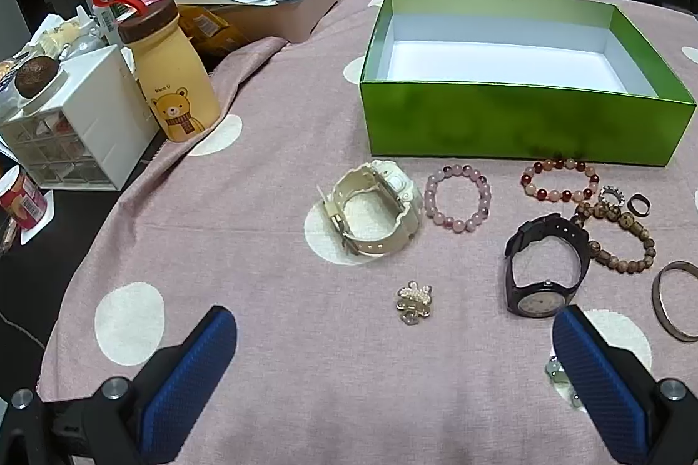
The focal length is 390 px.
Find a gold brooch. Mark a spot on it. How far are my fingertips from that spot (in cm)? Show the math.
Where the fingertips would meet: at (392, 298), depth: about 13.1 cm
Gold brooch: at (415, 299), depth: about 22.1 cm
Forward = object depth - fingertip depth = 22.1 - 13.1 = 9.0 cm
Right of the fingertips: about 1.4 cm
Down from the fingertips: about 2.5 cm
Total distance = sqrt(forward^2 + right^2 + down^2) = sqrt(9.0^2 + 1.4^2 + 2.5^2) = 9.4 cm
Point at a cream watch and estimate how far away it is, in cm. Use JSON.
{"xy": [384, 178], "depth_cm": 25.1}
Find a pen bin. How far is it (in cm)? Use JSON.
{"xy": [290, 20], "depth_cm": 44.4}
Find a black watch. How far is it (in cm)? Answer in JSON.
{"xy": [540, 299], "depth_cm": 20.6}
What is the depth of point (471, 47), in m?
0.422
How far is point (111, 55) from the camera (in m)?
0.282
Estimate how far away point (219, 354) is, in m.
0.093
